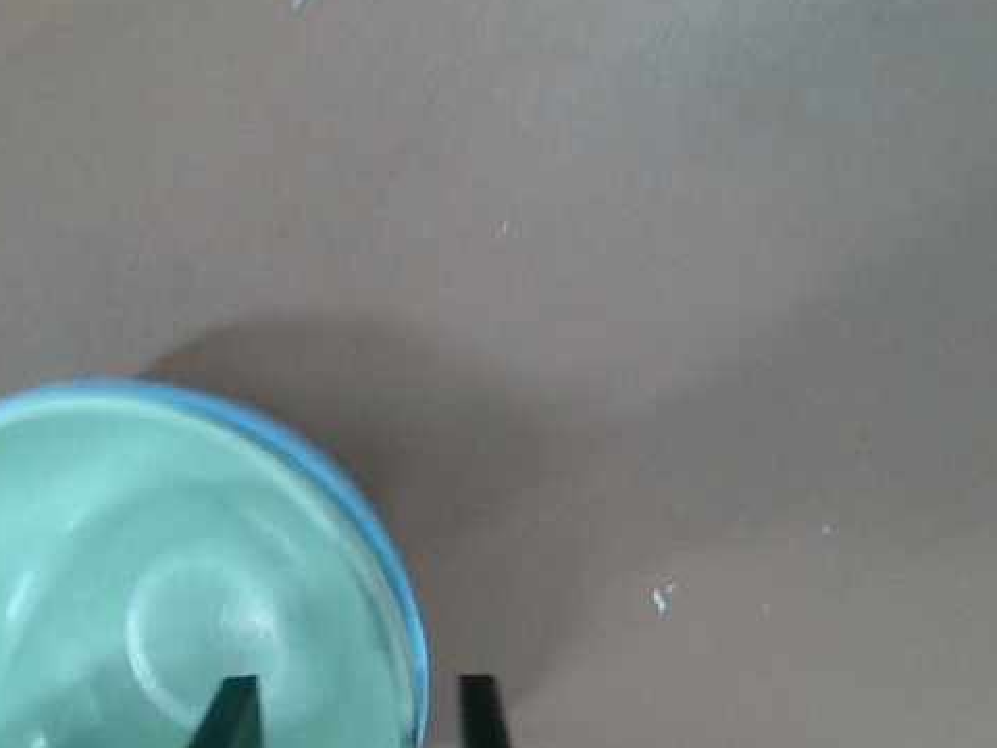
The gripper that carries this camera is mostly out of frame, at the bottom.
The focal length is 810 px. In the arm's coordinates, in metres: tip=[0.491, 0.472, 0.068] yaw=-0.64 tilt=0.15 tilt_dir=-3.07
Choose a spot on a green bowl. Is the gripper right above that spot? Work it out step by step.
Green bowl: at (94, 551)
Where the gripper would land: (377, 649)
Offset right in the picture ≈ -0.074 m
Offset up in the picture ≈ 0.020 m
Picture right, in the arm's axes = (cos(yaw), sin(yaw)) = (cos(-0.64), sin(-0.64)) = (0.802, -0.597)
Picture up, in the arm's axes = (-sin(yaw), cos(yaw)) = (0.597, 0.802)
Move = offset right · picture right + offset up · picture up = -0.074 · (0.802, -0.597) + 0.020 · (0.597, 0.802) = (-0.047, 0.060) m
Target = tip + move = (0.491, 0.472) + (-0.047, 0.060) = (0.444, 0.532) m
Distance to move = √((-0.047)² + 0.060²) = 0.076 m
Lined up (within 0.02 m)? 0.076 ≥ 0.02, so no
